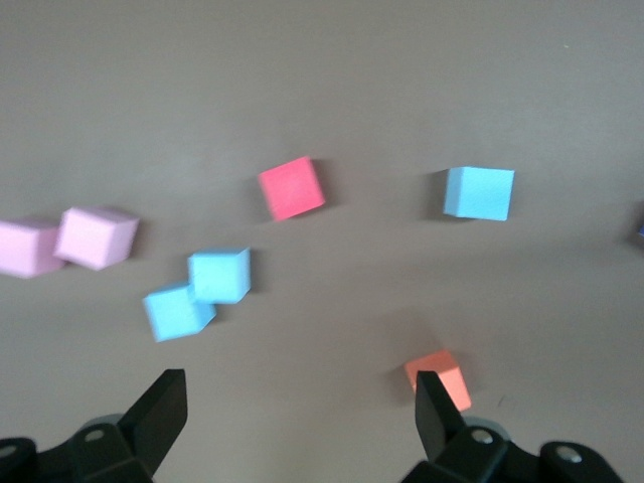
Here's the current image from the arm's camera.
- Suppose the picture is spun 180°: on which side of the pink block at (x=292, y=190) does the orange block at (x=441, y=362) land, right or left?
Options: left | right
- left
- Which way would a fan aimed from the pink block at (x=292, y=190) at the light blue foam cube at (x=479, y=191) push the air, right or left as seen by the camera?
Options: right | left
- right
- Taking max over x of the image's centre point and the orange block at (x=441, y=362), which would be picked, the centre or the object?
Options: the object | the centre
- the object
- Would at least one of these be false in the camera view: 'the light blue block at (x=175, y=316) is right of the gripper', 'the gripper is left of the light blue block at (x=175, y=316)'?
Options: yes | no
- yes
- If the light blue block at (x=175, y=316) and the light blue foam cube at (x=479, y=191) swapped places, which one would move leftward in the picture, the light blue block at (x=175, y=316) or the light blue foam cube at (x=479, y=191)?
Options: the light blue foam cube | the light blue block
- the light blue foam cube
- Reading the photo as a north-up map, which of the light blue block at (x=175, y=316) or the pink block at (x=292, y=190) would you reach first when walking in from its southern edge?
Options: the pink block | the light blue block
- the light blue block
